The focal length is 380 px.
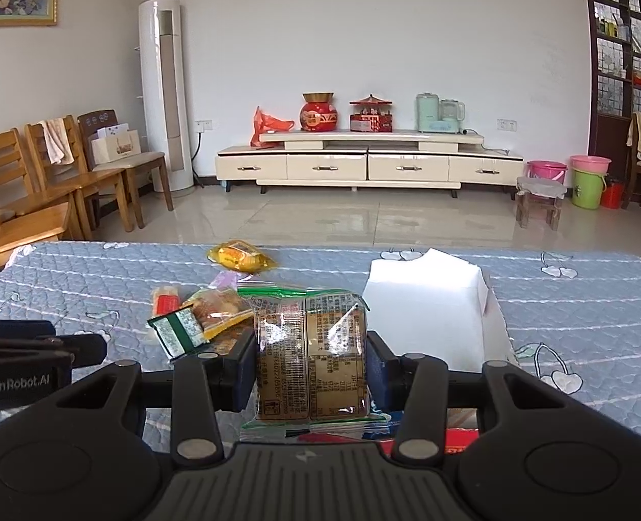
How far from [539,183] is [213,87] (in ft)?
7.86

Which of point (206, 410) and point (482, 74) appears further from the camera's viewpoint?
point (482, 74)

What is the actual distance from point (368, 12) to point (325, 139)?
1.00 m

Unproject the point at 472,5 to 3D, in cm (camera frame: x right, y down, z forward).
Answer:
(108.3, -177.4, 205.4)

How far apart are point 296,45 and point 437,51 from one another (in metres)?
1.01

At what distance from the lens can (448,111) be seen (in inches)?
93.09

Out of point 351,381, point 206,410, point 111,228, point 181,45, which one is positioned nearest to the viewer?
point 206,410

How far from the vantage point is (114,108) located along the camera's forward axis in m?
2.33

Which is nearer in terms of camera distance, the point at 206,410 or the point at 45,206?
the point at 206,410

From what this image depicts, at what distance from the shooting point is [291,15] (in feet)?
7.59

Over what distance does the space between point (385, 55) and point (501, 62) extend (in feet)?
2.79

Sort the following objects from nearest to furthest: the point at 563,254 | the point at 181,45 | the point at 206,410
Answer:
the point at 206,410 → the point at 563,254 → the point at 181,45

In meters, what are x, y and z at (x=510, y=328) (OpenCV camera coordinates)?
(0.229, 0.083, 0.410)

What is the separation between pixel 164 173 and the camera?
2.33m

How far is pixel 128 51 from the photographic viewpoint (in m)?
2.33

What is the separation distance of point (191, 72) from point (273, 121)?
2.637 feet

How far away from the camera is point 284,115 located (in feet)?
8.73

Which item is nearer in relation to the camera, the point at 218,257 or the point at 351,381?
the point at 351,381

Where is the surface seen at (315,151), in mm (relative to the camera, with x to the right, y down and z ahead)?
(-32, -750, 2530)

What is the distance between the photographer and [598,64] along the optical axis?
203.4 centimetres

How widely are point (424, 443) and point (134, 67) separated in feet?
10.50

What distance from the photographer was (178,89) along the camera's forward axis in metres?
2.55

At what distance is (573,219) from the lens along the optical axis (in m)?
2.03
